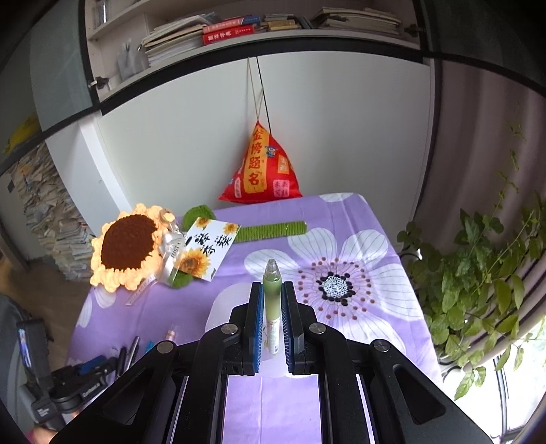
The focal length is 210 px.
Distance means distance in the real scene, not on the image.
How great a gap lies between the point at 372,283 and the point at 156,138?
0.63 m

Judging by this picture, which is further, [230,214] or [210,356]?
[230,214]

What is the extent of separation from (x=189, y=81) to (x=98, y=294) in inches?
21.09

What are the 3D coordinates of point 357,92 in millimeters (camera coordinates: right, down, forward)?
(229, -376, 433)

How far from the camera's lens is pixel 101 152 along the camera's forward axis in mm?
473

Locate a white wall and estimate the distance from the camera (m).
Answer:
(191,143), 0.522 m

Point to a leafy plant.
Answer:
(484,279)

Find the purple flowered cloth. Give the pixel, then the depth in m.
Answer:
(341, 239), 0.322 m

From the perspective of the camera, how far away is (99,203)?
55.2cm

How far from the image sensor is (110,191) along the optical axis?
53.7 centimetres

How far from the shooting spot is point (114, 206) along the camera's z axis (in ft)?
1.86

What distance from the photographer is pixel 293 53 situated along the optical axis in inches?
14.62

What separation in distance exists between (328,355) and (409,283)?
0.821 ft

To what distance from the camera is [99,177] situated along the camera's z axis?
488 mm

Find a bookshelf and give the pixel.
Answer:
(266, 27)

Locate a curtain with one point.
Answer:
(478, 143)

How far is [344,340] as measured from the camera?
0.07 metres

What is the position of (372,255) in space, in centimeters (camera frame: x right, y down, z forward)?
(15.1, 3.2, 28.8)

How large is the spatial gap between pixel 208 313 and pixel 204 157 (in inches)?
17.60

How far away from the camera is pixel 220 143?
528 mm

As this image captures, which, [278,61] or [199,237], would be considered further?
[278,61]

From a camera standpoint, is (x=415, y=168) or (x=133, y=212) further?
(x=415, y=168)
